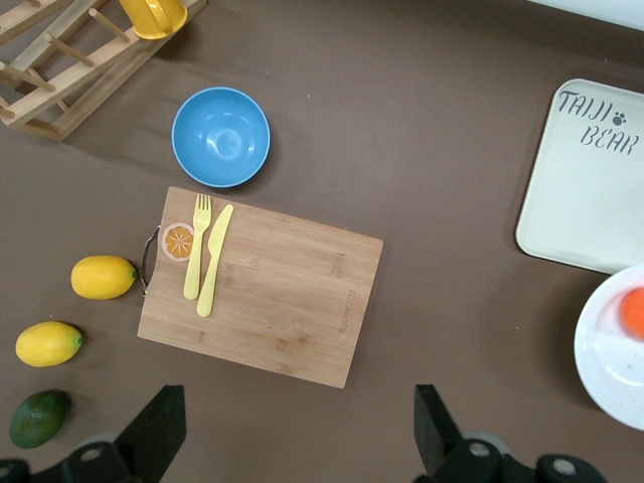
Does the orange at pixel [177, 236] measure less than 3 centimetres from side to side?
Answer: No
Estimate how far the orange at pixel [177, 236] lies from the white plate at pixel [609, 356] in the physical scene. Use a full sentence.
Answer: The Euclidean distance from the white plate at pixel [609, 356] to the orange at pixel [177, 236] measures 67.6 centimetres.
